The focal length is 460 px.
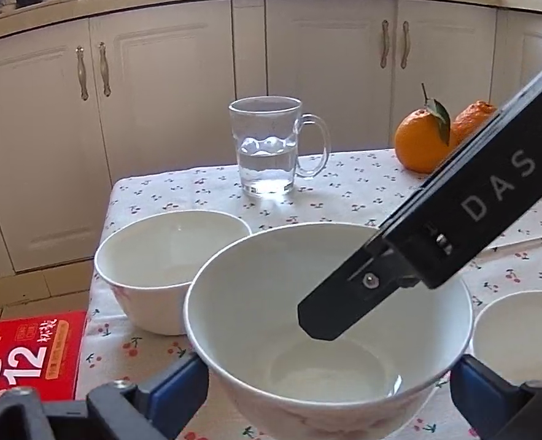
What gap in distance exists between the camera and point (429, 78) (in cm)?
129.9

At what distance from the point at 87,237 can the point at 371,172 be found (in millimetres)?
973

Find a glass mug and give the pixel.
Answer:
(267, 146)

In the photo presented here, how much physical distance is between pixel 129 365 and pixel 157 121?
3.256ft

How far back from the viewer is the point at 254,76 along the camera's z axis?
1191 millimetres

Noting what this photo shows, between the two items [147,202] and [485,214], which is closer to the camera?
[485,214]

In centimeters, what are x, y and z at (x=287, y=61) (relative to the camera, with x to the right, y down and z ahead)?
(3.7, -43.0, 119.3)

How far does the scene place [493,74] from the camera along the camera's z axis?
1334 millimetres

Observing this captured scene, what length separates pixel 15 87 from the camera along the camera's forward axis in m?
1.04

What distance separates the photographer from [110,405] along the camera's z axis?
0.09m

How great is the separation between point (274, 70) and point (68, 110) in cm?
56.1

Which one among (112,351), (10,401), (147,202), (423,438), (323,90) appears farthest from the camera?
(323,90)

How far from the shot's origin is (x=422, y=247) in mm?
104

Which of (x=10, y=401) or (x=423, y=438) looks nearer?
(x=10, y=401)

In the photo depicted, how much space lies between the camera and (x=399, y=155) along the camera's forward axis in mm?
559

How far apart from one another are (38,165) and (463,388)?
1255mm

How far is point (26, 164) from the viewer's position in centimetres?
112.9

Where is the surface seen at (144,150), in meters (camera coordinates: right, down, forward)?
(-0.346, -0.189, 1.205)
